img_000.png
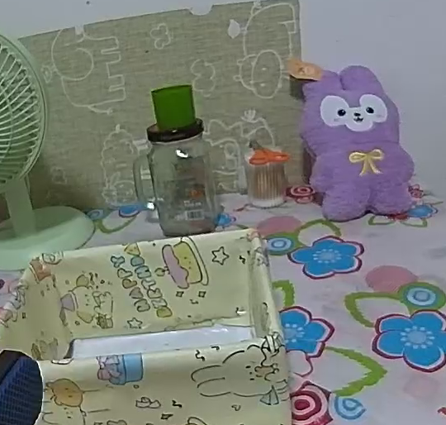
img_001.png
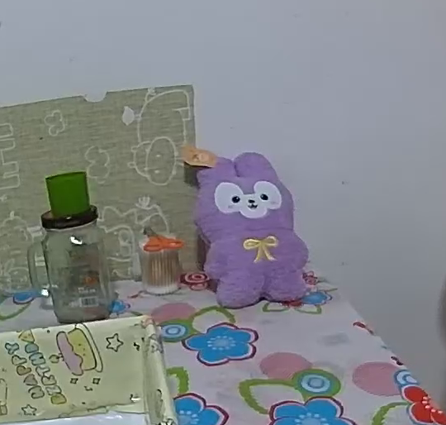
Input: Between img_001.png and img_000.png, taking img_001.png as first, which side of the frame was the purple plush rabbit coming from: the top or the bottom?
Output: the bottom
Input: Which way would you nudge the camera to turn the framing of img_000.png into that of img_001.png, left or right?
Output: right
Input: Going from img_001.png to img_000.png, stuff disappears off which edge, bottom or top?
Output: top
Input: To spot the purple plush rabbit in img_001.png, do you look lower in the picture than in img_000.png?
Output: yes
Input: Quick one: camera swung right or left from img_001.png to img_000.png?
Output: left
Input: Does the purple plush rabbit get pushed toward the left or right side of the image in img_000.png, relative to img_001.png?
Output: right
